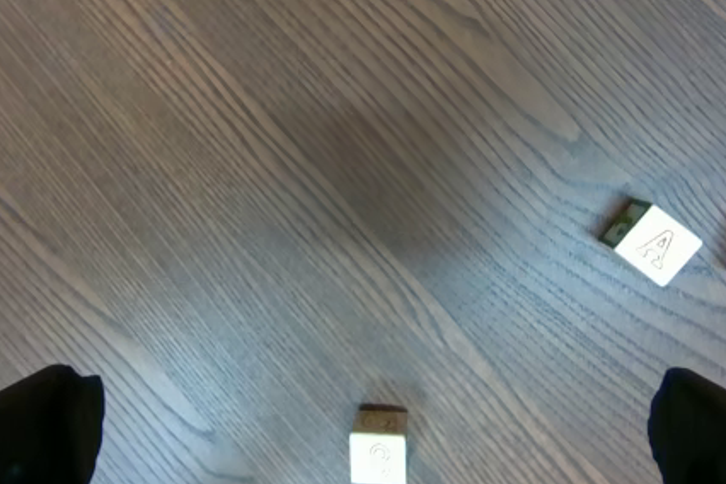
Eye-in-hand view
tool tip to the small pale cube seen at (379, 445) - 22.9 centimetres.
